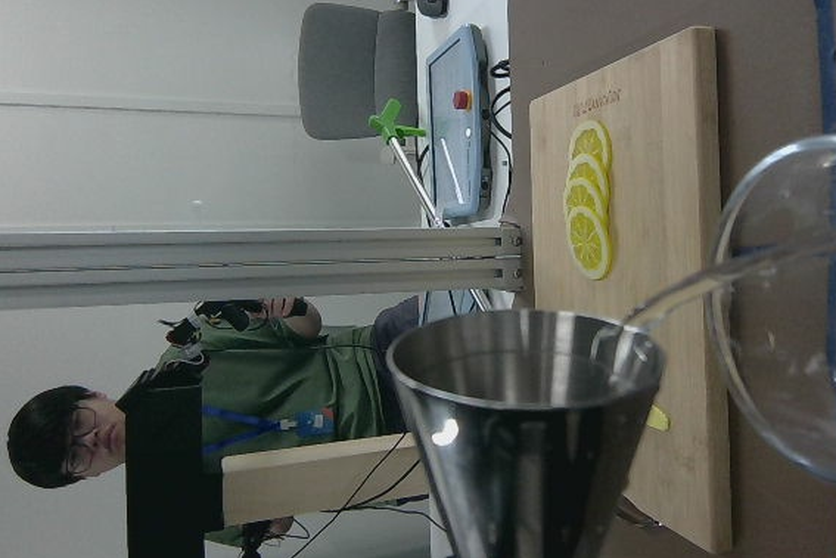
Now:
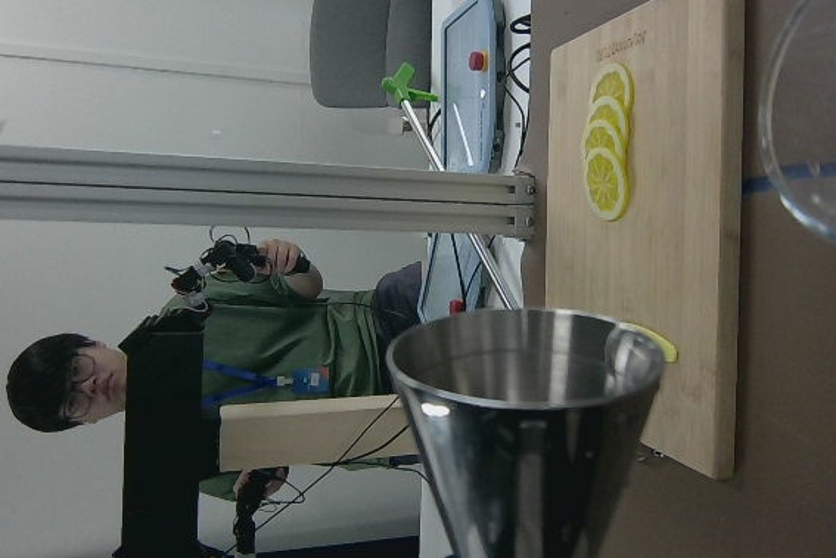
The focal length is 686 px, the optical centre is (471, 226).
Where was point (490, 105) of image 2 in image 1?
[476, 144]
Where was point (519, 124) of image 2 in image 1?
[506, 163]
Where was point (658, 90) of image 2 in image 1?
[635, 150]
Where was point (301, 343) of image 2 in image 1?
[303, 384]
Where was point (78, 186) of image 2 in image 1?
[56, 272]
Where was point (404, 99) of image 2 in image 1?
[392, 137]
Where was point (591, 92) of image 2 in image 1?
[570, 148]
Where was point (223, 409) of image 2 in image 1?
[225, 461]
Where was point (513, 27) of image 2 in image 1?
[494, 71]
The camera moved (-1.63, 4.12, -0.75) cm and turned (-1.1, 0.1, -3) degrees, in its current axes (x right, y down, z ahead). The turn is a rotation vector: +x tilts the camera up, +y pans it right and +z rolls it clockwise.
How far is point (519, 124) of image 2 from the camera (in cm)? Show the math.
Match in image 1: (506, 163)
Lens distortion: small
Corrected for the turn = (506, 163) rotated by (1.1, -0.1, 3) degrees = (508, 152)
Disparity in y = 152 − 124 = 28 px
Pixels from centre = 152 − 226 = -74 px
Depth = (focal length × move down − pixels from centre × move ahead) / disparity = (686 × 4.12 − (-74) × (-0.75)) / 28 = (2826.32 − 55.5) / 28 = 2770.82 / 28 = 99.0 cm
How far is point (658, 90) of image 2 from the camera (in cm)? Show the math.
Match in image 1: (635, 150)
Lens distortion: small
Corrected for the turn = (635, 150) rotated by (1.1, -0.1, 3) degrees = (638, 145)
Disparity in y = 145 − 90 = 55 px
Pixels from centre = 145 − 226 = -81 px
Depth = (focal length × move down − pixels from centre × move ahead) / disparity = (686 × 4.12 − (-81) × (-0.75)) / 55 = (2826.32 − 60.75) / 55 = 2765.57 / 55 = 50.3 cm
